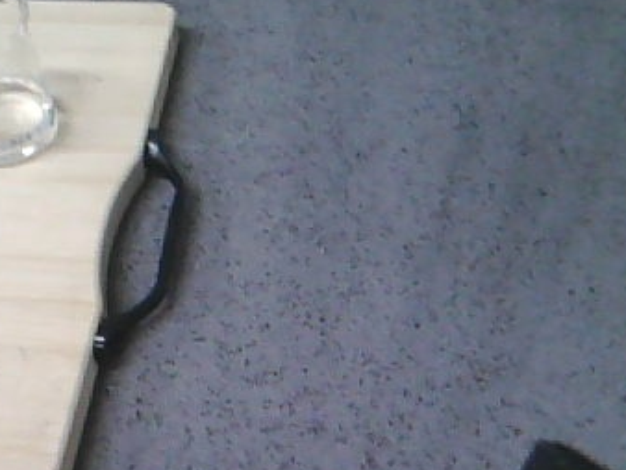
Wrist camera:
[INFO] the spot at pixel (x=463, y=354) depth (from camera): 338 millimetres
[INFO] the spot at pixel (x=413, y=108) distance from lens: 417 millimetres
[INFO] the spot at pixel (x=271, y=213) depth (from camera): 378 millimetres
[INFO] the spot at pixel (x=71, y=232) to the spot at pixel (x=271, y=213) straight line: 83 millimetres
[INFO] the spot at pixel (x=71, y=232) camera depth: 348 millimetres
[INFO] viewer distance to the spot at pixel (x=225, y=309): 349 millimetres
